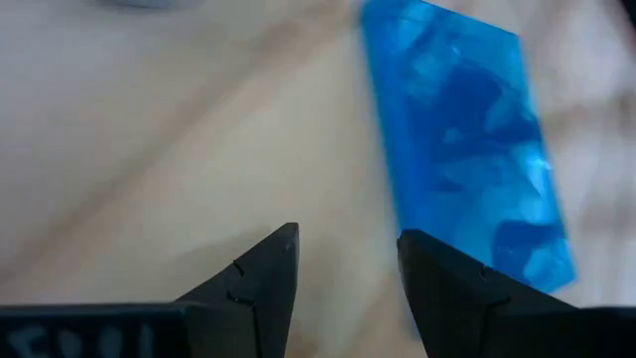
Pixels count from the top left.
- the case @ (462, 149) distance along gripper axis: 4.5 in
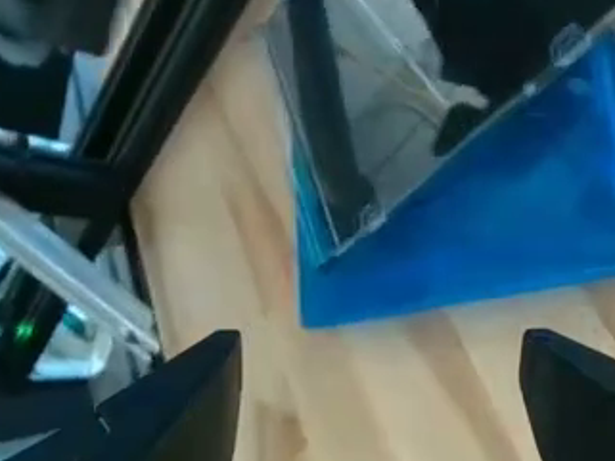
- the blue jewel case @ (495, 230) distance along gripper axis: 3.4 in
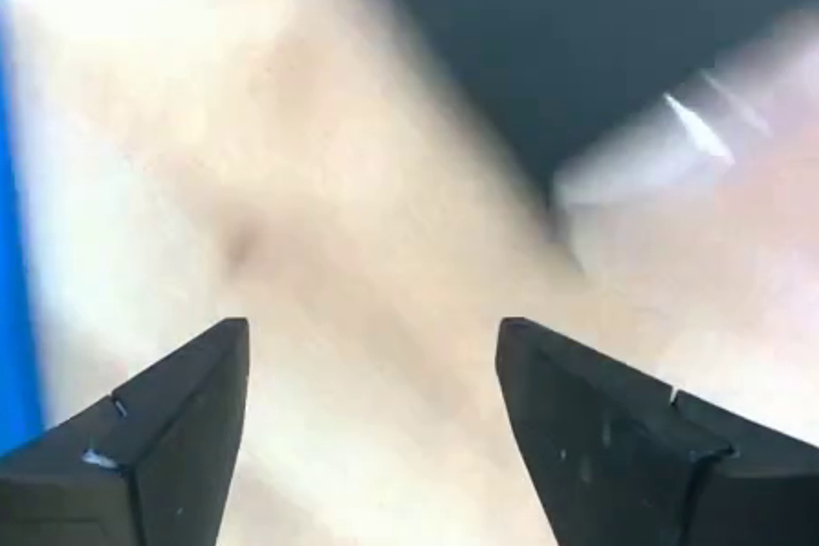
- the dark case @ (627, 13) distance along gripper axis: 1.4 in
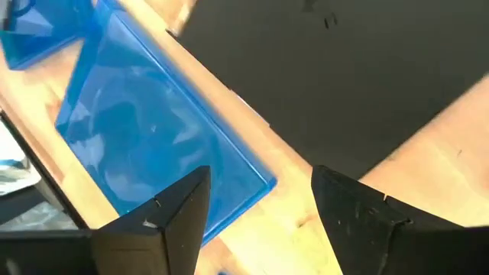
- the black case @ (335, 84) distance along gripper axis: 1.0 in
